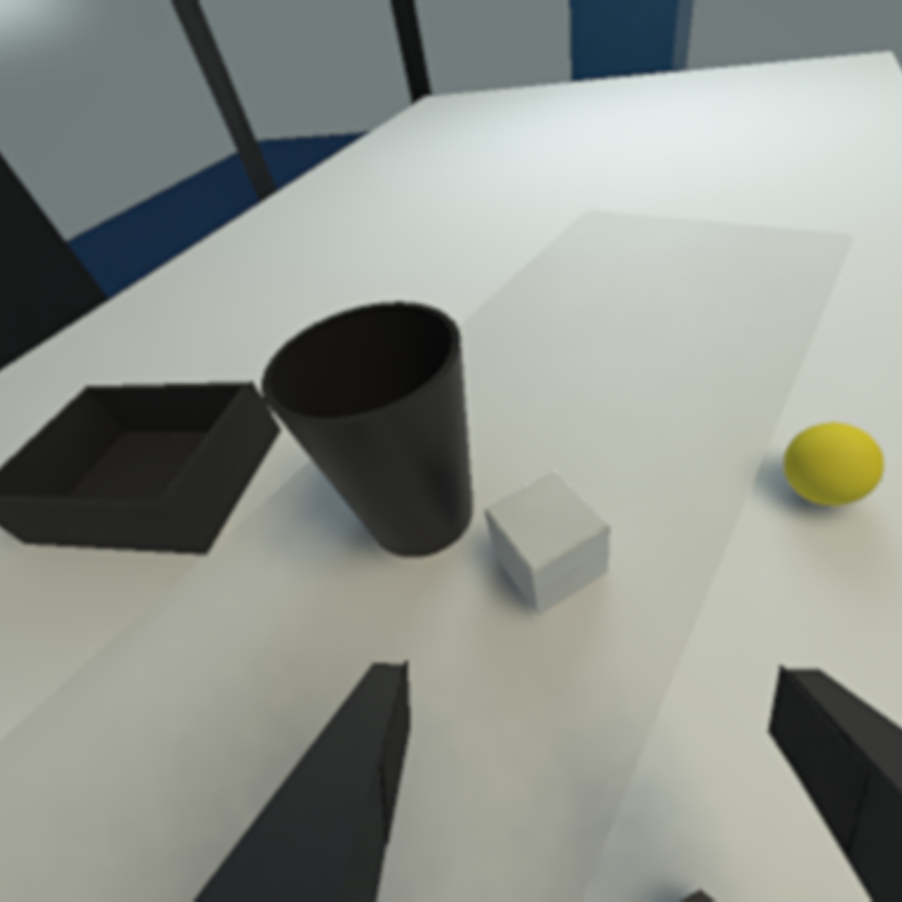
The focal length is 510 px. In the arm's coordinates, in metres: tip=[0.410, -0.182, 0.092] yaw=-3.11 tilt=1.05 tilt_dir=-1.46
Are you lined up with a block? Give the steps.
Block: at (548, 541)
Where the gripper would land if lowered straight down: (590, 786)
Offset right in the image ~ -0.006 m
Offset up in the image ~ 0.069 m
Image right, in the arm's axes = (cos(yaw), sin(yaw)) = (cos(-3.11), sin(-3.11)) = (-1.000, -0.032)
Image up, in the arm's axes = (-sin(yaw), cos(yaw)) = (0.032, -1.000)
Move = offset right * image right + offset up * image up = -0.006 * (-1.000, -0.032) + 0.069 * (0.032, -1.000) = (0.008, -0.069) m
New position = tip + move = (0.410, -0.182) + (0.008, -0.069) = (0.418, -0.251) m
Distance to move = sqrt(0.008**2 + (-0.069)**2) = 0.069 m
Lined up (within 0.02 m)? 0.069 >= 0.02, so no
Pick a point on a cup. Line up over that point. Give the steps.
Cup: at (393, 445)
Where the gripper would land if lowered straight down: (590, 786)
Offset right in the image ~ -0.053 m
Offset up in the image ~ 0.082 m
Image right, in the arm's axes = (cos(yaw), sin(yaw)) = (cos(-3.11), sin(-3.11)) = (-1.000, -0.032)
Image up, in the arm's axes = (-sin(yaw), cos(yaw)) = (0.032, -1.000)
Move = offset right * image right + offset up * image up = -0.053 * (-1.000, -0.032) + 0.082 * (0.032, -1.000) = (0.056, -0.080) m
New position = tip + move = (0.410, -0.182) + (0.056, -0.080) = (0.466, -0.262) m
Distance to move = sqrt(0.056**2 + (-0.080)**2) = 0.098 m
Lined up before the move (within 0.02 m)? 0.098 >= 0.02, so no
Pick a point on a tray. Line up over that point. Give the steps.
Tray: at (135, 463)
Where the gripper would land if lowered straight down: (590, 786)
Offset right in the image ~ -0.245 m
Offset up in the image ~ 0.167 m
Image right, in the arm's axes = (cos(yaw), sin(yaw)) = (cos(-3.11), sin(-3.11)) = (-1.000, -0.032)
Image up, in the arm's axes = (-sin(yaw), cos(yaw)) = (0.032, -1.000)
Move = offset right * image right + offset up * image up = -0.245 * (-1.000, -0.032) + 0.167 * (0.032, -1.000) = (0.250, -0.159) m
New position = tip + move = (0.410, -0.182) + (0.250, -0.159) = (0.660, -0.341) m
Distance to move = sqrt(0.250**2 + (-0.159)**2) = 0.296 m
Lined up before the move (within 0.02 m)? 0.296 >= 0.02, so no
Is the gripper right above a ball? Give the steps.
Ball: at (832, 463)
Where the gripper would land if lowered straight down: (590, 786)
Offset right in the image ~ 0.105 m
Offset up in the image ~ 0.098 m
Image right, in the arm's axes = (cos(yaw), sin(yaw)) = (cos(-3.11), sin(-3.11)) = (-1.000, -0.032)
Image up, in the arm's axes = (-sin(yaw), cos(yaw)) = (0.032, -1.000)
Move = offset right * image right + offset up * image up = 0.105 * (-1.000, -0.032) + 0.098 * (0.032, -1.000) = (-0.102, -0.101) m
New position = tip + move = (0.410, -0.182) + (-0.102, -0.101) = (0.308, -0.283) m
Distance to move = sqrt((-0.102)**2 + (-0.101)**2) = 0.144 m
Lined up (within 0.02 m)? 0.144 >= 0.02, so no
